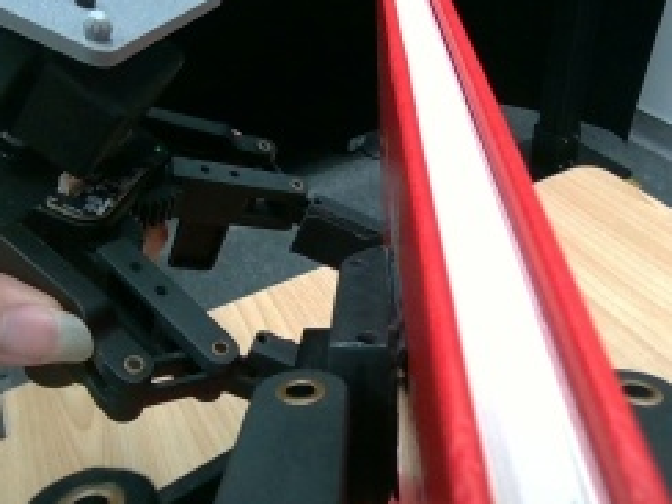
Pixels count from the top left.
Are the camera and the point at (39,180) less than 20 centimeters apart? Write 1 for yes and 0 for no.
1
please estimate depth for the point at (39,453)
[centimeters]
Maybe 36.6 centimeters.
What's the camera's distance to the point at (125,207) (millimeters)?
I'd estimate 181 millimeters.
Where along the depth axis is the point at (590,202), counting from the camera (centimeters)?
Roughly 50.1 centimeters from the viewpoint.
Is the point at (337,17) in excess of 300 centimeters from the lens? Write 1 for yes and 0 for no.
0
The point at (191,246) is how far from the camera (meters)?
Approximately 0.226 meters.
